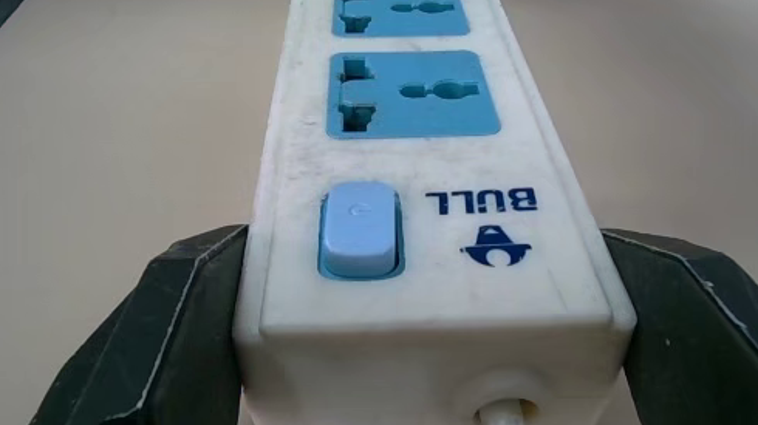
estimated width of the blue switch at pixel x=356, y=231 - 1 centimetre
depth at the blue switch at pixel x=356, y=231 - 9 centimetres
